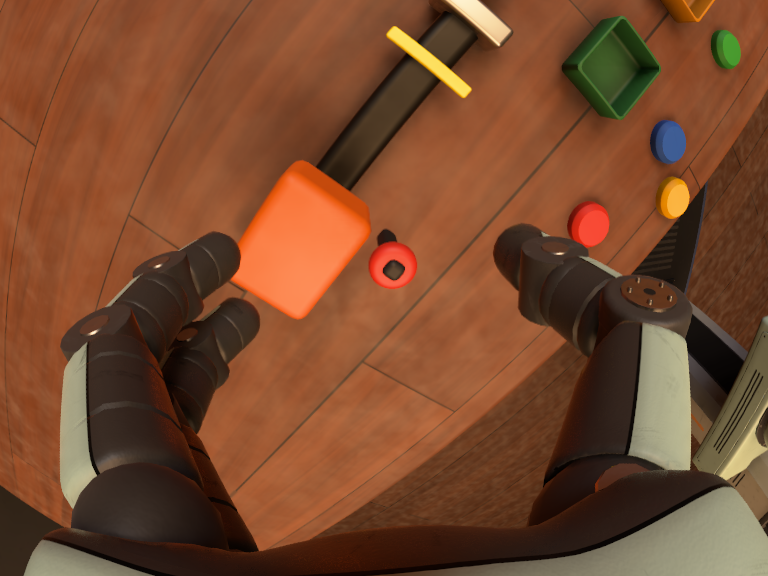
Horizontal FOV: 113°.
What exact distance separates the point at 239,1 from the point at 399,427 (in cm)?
44.2

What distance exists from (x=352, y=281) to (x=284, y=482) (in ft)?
1.044

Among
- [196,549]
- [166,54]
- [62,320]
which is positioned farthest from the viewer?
[62,320]

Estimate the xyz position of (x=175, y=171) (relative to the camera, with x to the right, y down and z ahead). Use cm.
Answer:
(-16.9, -9.5, 27.4)

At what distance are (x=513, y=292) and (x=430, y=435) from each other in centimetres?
20.2

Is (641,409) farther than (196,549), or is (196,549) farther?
(641,409)

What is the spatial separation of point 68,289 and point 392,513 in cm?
207.6

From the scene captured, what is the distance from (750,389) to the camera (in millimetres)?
380

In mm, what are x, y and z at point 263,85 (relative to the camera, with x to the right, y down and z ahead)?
(-89, -150, 251)

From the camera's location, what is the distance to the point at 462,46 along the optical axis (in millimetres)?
228

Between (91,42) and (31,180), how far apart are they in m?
0.148

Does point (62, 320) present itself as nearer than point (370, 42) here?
No

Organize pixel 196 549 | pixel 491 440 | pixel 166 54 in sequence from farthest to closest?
pixel 491 440 → pixel 166 54 → pixel 196 549

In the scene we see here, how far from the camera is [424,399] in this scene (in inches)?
15.92

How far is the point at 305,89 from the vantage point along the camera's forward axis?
25.5 centimetres

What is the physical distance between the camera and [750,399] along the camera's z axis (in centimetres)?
37.8

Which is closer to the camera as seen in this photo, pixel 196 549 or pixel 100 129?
pixel 196 549

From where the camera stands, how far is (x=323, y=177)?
0.731 ft

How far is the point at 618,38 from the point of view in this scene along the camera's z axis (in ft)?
0.775

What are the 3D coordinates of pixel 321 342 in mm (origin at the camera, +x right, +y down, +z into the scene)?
(-59, 51, 360)

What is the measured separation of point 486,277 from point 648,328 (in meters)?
0.267

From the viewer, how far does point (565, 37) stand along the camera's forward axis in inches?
9.51

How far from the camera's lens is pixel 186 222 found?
0.295 meters
